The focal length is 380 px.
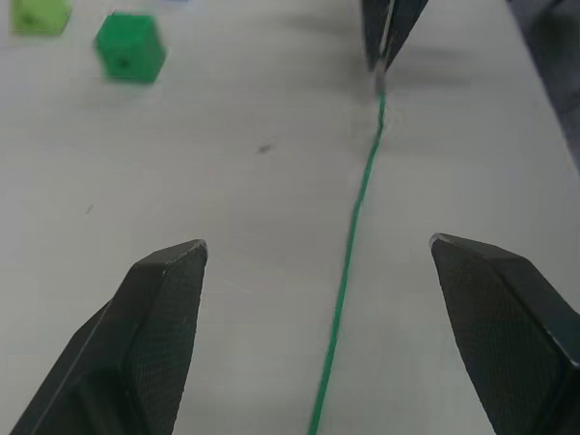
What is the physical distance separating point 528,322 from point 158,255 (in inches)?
2.99

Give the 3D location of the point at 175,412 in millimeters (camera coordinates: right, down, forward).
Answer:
(-23, 39, 75)

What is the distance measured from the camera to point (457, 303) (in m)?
0.089

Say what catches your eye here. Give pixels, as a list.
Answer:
- lace (345, 278)

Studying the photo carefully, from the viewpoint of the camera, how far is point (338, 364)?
15.0cm

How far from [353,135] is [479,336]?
15.1 cm

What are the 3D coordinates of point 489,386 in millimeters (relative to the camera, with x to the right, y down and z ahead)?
(39, 33, 75)

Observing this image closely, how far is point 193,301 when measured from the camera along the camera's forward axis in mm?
90

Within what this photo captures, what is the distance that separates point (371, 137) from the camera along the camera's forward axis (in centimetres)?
21.0

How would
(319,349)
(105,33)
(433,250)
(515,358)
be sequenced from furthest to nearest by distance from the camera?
(105,33) > (319,349) > (433,250) > (515,358)

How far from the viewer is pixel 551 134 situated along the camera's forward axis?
214 millimetres

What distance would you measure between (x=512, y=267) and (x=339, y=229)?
0.111m

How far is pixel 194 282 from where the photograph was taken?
0.092m

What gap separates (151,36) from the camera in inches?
8.94

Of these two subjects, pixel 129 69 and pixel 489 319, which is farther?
pixel 129 69

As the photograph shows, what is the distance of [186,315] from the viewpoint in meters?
0.083

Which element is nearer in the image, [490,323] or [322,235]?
[490,323]

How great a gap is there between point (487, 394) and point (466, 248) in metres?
0.030
